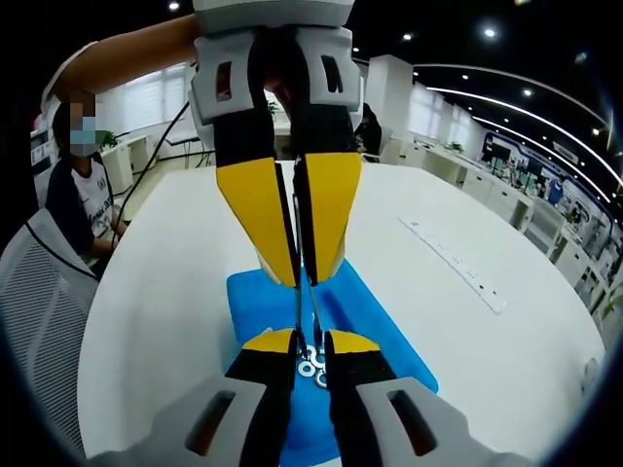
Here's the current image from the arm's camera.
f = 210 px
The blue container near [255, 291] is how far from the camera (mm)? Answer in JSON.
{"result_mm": 190}
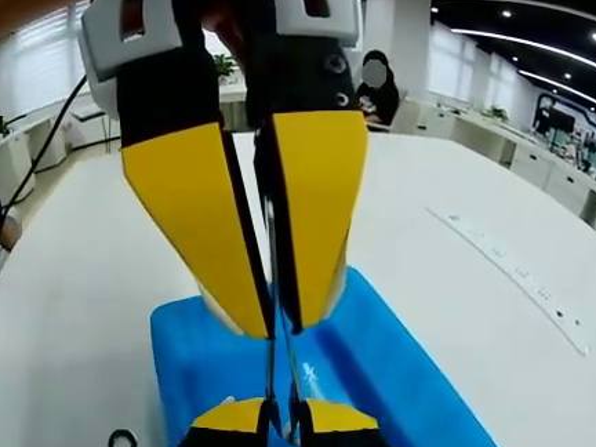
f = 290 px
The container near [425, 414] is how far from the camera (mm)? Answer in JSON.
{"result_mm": 110}
